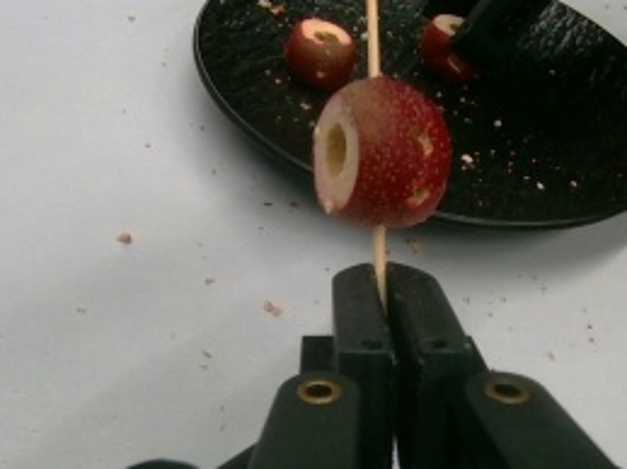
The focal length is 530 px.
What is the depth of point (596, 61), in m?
0.255
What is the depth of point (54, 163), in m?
0.188
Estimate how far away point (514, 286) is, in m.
0.181
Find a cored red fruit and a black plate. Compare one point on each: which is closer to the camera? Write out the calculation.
Cored red fruit: pixel (383, 148), depth ~ 8.1 cm
Black plate: pixel (560, 124), depth ~ 22.9 cm
Compare the depths: 8.1 < 22.9
Closer: cored red fruit
